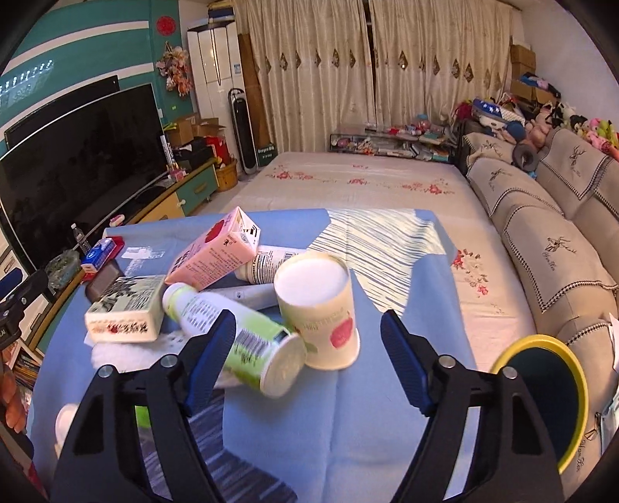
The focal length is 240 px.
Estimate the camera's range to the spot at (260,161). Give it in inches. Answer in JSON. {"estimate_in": 94.4}
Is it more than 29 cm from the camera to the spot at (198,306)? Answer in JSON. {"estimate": false}
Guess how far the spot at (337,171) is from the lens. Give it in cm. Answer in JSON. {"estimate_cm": 183.5}
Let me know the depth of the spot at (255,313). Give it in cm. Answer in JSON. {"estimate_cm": 16.6}
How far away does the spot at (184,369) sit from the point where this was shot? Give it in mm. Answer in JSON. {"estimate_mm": 66}
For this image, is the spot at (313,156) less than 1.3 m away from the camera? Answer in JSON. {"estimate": false}
